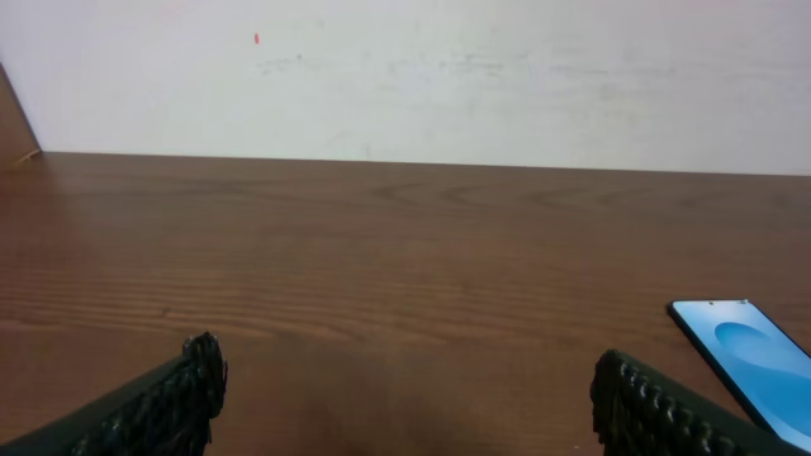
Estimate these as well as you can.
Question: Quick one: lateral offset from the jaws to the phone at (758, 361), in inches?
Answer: 10.2 inches right

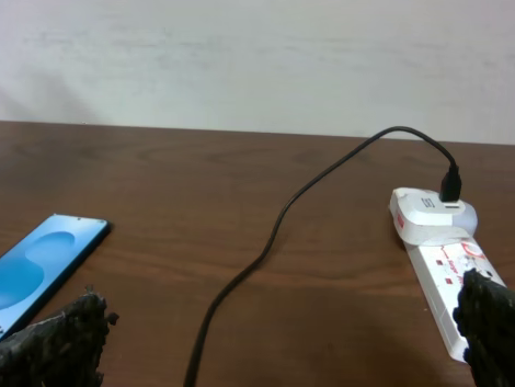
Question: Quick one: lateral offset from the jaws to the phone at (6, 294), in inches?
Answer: 8.6 inches left

